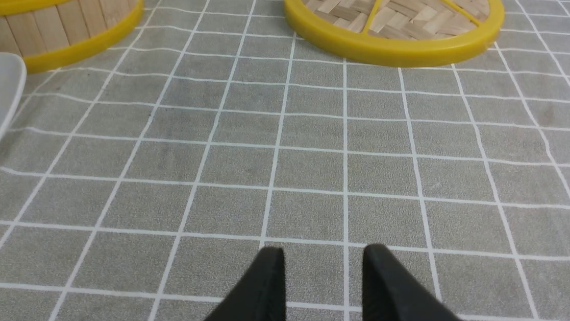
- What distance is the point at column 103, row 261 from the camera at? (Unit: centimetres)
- 26.2 cm.
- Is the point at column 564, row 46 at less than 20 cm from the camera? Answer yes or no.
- No.
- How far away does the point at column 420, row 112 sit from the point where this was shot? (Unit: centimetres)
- 36.8 cm.
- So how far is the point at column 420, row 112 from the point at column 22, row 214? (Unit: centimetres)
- 28.8 cm.
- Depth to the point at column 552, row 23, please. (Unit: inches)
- 19.2 in.
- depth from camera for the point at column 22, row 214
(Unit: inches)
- 11.3 in.
